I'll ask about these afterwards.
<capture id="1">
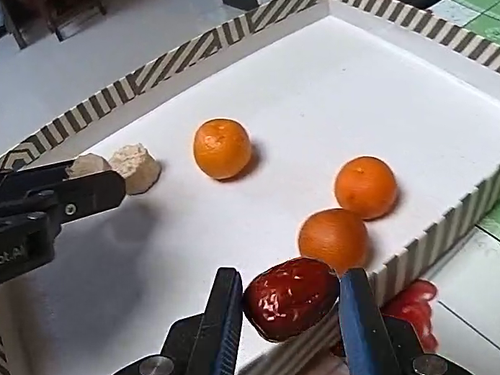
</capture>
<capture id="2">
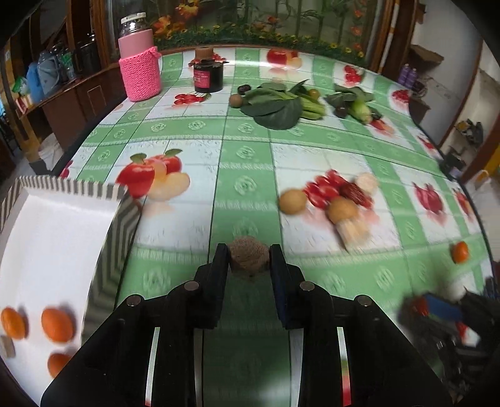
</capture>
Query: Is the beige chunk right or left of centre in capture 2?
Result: right
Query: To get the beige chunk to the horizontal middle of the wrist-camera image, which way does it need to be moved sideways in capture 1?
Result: right
